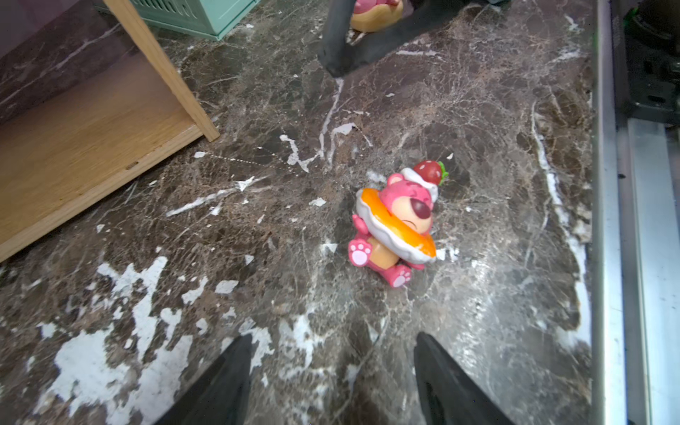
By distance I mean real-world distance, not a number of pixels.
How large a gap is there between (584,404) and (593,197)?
12.0 centimetres

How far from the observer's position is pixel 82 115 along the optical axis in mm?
228

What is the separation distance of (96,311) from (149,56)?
167 mm

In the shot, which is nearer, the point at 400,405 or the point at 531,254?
the point at 400,405

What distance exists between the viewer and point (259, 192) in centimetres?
19.4

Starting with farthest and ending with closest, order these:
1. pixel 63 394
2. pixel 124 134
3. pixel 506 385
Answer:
1. pixel 124 134
2. pixel 63 394
3. pixel 506 385

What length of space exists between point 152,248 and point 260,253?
0.086 metres

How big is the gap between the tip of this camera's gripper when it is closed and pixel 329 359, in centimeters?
5.4

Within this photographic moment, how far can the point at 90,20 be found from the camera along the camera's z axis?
0.356m

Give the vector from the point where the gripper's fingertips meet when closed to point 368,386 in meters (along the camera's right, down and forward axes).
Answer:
(0.020, 0.040, 0.037)

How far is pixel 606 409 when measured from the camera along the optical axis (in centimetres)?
11.8

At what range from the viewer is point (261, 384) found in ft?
0.451

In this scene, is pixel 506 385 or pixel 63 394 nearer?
pixel 506 385

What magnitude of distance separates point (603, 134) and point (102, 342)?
1.265 ft

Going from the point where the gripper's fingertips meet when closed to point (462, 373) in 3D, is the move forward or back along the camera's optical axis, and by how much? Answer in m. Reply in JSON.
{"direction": "back", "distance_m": 0.024}

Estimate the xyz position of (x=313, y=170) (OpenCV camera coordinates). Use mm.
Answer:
(-16, -32, 197)

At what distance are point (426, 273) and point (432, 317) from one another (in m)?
0.025

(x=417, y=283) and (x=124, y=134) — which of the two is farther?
(x=124, y=134)

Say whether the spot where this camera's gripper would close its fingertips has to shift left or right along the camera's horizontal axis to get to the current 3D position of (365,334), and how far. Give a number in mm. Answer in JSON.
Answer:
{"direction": "right", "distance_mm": 20}

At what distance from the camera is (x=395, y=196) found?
13.3 centimetres

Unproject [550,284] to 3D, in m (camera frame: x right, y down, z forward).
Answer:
(0.132, 0.041, 0.144)

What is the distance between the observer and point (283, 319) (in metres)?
0.151

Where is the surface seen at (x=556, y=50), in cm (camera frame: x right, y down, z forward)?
(21.2, -14.2, 22.4)

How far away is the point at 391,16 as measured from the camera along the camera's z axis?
0.839 feet

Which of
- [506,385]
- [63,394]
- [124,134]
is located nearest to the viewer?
[506,385]

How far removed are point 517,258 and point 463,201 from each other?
0.047 metres

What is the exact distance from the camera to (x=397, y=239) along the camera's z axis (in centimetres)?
11.8
